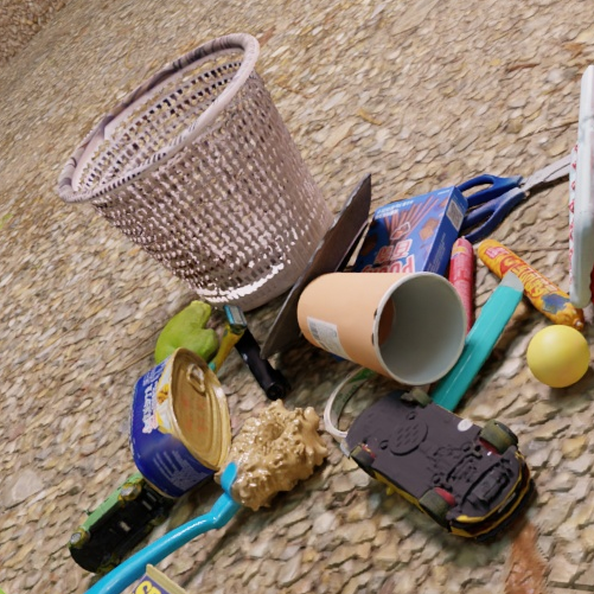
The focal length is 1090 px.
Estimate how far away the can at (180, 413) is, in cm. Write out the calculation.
Edge pixels: (180, 347), (180, 496)
Real size ≈ 12.2 cm
Apparent size = 496 − 347 = 149 px
Distance from the camera = focal length × real size ÷ apparent size = 1090 × 12.2 ÷ 149 = 89.2 cm
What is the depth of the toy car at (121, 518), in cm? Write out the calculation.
Edge pixels: (155, 488), (78, 565)
Real size ≈ 8.6 cm
Apparent size = √((155 − 78)² + (565 − 488)²) = 109 px
Distance from the camera = focal length × real size ÷ apparent size = 1090 × 8.6 ÷ 109 = 86.0 cm
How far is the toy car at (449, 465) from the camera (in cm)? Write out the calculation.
Edge pixels: (368, 406), (519, 511)
Real size ≈ 11.9 cm
Apparent size = √((519 − 368)² + (511 − 406)²) = 184 px
Distance from the camera = focal length × real size ÷ apparent size = 1090 × 11.9 ÷ 184 = 70.5 cm
